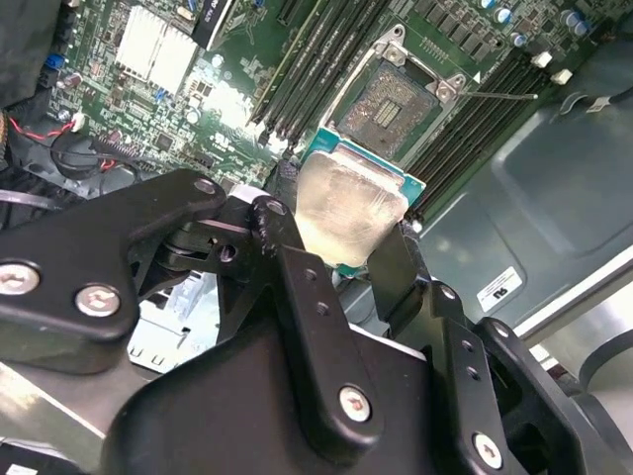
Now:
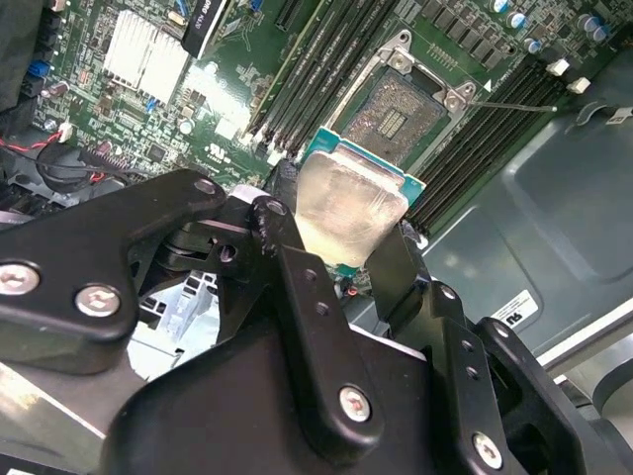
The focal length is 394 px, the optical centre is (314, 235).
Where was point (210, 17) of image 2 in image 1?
[218, 11]
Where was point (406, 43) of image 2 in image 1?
[400, 36]
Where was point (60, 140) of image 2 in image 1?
[73, 129]
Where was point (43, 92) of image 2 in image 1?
[58, 83]
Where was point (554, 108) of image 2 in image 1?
[538, 97]
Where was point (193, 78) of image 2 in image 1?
[200, 70]
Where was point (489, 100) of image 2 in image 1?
[478, 91]
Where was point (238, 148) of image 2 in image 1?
[242, 137]
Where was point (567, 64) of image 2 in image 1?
[550, 57]
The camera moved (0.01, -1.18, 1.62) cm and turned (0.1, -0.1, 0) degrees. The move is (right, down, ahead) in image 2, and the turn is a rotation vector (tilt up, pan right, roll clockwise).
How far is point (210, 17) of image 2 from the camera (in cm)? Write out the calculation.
Same point in image 1: (218, 11)
Lens distortion: small
With the camera's turn undone = (218, 11) rotated by (-0.1, 0.1, 0) degrees = (219, 12)
Parallax in x = 219 - 210 = 9 px, too small to triangulate
Depth by eye: about 17.7 cm
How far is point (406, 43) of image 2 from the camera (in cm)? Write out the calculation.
Same point in image 1: (400, 36)
Lens distortion: small
With the camera's turn undone = (400, 36) rotated by (-0.1, 0.1, 0) degrees = (401, 37)
Parallax in y = 37 - 43 = -6 px, too small to triangulate
Depth by eye: about 24.4 cm
